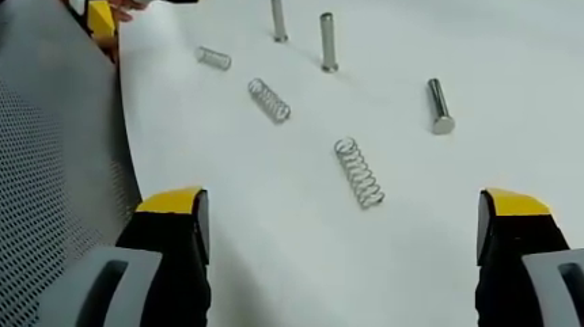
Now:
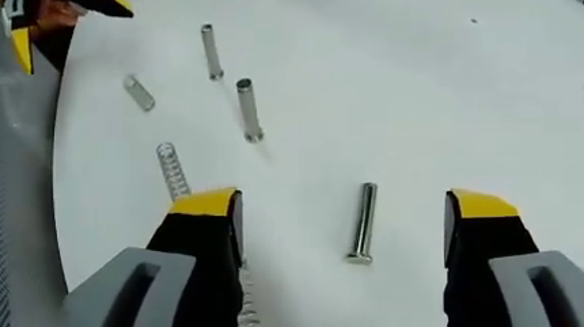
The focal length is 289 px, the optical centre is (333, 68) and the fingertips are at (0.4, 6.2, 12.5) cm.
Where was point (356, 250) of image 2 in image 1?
[442, 115]
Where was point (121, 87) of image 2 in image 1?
[193, 58]
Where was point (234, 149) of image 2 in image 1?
[315, 79]
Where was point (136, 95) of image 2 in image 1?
[210, 61]
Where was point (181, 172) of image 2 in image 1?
[276, 98]
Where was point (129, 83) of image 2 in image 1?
[200, 54]
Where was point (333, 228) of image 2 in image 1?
[415, 112]
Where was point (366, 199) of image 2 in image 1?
[434, 87]
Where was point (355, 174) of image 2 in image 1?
[418, 80]
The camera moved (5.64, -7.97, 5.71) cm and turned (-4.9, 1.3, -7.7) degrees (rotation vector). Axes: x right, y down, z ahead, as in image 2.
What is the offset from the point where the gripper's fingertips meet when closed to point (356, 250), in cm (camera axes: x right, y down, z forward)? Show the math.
In image 1: (442, 115)
Lens distortion: too large to triangulate
Depth ≈ 15.2 cm
Right of the camera ≈ 1.4 cm
Down from the camera ≈ 11.3 cm
Offset = (right, down, depth) - fingertips = (1.4, 11.3, 15.2) - (0.4, 6.2, 12.5) = (1.0, 5.1, 2.7) cm
If I closed now, would that point be between the fingertips? no
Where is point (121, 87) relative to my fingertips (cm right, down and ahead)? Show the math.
In image 1: (193, 58)
Lens distortion: too large to triangulate
Depth ≈ 25.0 cm
Right of the camera ≈ -23.0 cm
Down from the camera ≈ 2.1 cm
Offset = (right, down, depth) - fingertips = (-23.0, 2.1, 25.0) - (0.4, 6.2, 12.5) = (-23.4, -4.1, 12.5) cm
If I closed now, would that point be between the fingertips? no
